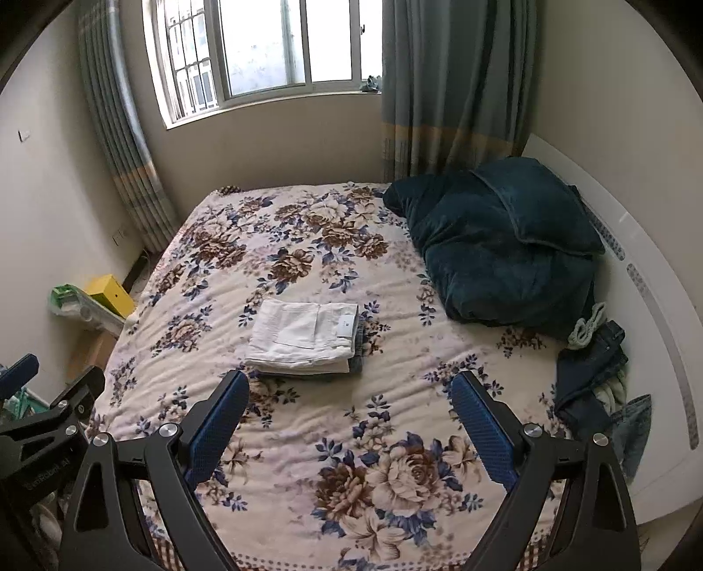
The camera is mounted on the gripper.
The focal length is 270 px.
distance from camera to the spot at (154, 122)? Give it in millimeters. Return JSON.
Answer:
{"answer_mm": 1119}
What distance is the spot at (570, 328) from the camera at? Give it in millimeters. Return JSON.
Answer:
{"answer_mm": 713}
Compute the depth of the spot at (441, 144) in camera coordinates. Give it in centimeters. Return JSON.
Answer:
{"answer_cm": 133.3}
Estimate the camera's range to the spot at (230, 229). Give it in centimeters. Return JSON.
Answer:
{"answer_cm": 119.0}
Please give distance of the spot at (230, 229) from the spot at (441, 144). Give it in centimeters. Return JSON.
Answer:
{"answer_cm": 127.0}
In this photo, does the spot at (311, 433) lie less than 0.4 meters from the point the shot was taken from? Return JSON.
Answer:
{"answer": false}
